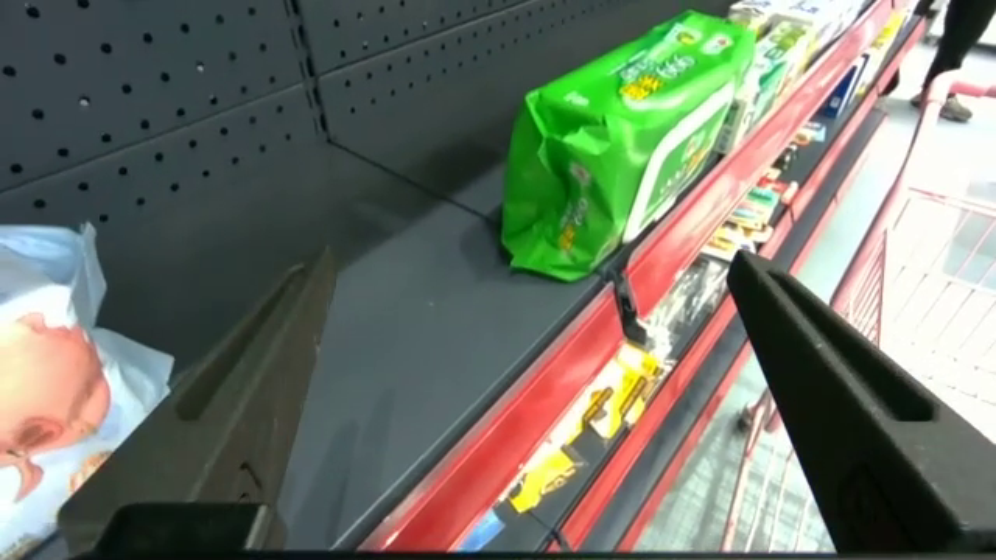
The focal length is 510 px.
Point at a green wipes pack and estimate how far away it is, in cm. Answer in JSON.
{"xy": [632, 133], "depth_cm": 24.9}
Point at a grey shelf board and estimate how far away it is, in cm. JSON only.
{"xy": [420, 325], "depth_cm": 30.0}
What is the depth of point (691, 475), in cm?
113.4
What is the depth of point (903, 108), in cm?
249.9
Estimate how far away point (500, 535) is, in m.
0.607
